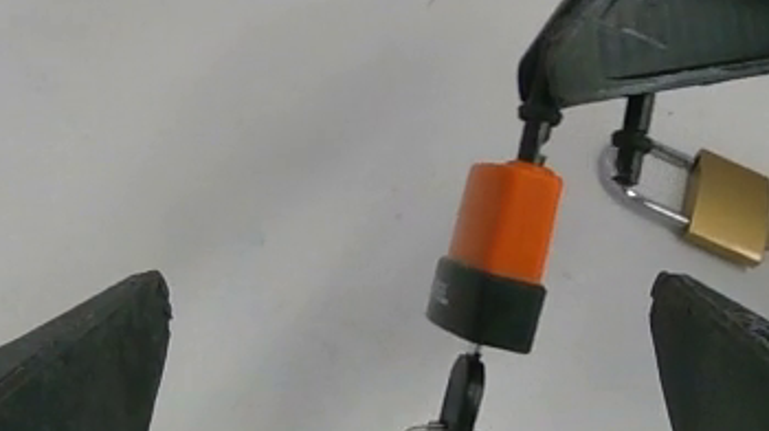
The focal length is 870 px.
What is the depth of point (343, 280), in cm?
44.9
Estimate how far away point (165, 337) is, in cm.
15.1
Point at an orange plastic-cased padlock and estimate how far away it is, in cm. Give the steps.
Position in the image: (488, 295)
Edges: (476, 344), (519, 162)
Span in pixels = √((519 - 476)² + (344 - 162)²) = 187 px
Real span ≈ 4.3 cm
Depth = focal length · real span / span in pixels = 870 · 4.3 / 187 = 20.0 cm
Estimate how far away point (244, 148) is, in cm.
46.7
